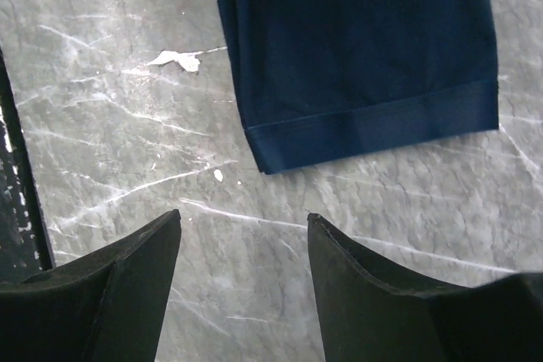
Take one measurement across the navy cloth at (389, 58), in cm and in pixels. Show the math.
Real size ≈ 16.3 cm
Opposite edges: (235, 88), (495, 39)
Apparent size = √((495 - 235)² + (88 - 39)²) = 265 px
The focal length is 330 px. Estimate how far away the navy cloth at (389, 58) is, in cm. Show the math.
Depth = focal length × real size / apparent size = 330 × 16.3 / 265 = 20.3 cm
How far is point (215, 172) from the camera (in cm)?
23.1
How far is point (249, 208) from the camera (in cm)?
23.3
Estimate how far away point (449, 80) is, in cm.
20.5
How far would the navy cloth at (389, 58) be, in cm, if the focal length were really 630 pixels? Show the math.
Depth = focal length × real size / apparent size = 630 × 16.3 / 265 = 38.8 cm
